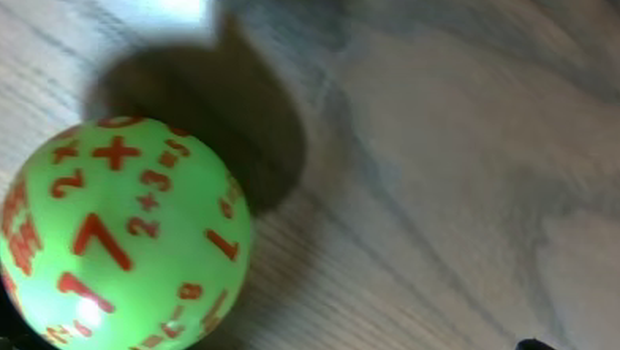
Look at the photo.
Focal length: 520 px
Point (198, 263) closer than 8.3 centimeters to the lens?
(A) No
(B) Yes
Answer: A
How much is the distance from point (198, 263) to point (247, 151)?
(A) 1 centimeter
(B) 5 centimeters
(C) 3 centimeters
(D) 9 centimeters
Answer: B
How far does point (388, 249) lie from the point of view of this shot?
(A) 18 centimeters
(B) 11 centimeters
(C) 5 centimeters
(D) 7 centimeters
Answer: A
